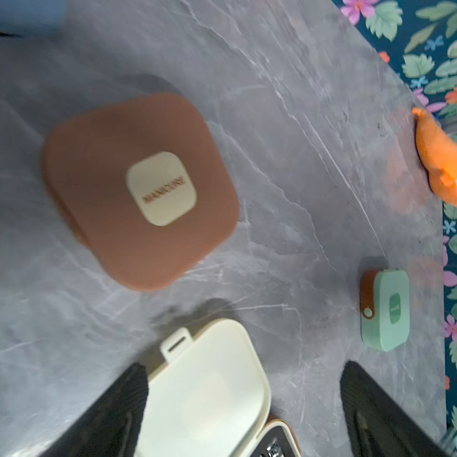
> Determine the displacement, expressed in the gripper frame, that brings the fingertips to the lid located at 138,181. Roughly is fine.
For the jaws to reach the lid located at 138,181, they need to travel 3in left, 2in up and 4in forward.
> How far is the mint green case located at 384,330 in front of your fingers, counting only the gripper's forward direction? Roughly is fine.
The axial distance from the jaws to the mint green case located at 384,330 is 8in.
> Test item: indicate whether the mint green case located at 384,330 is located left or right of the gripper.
Measured against the claw, the mint green case located at 384,330 lies right.
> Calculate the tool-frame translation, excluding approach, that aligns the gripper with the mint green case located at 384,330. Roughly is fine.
The in-plane displacement from the gripper axis to the mint green case located at 384,330 amounts to 8in right and 8in down.
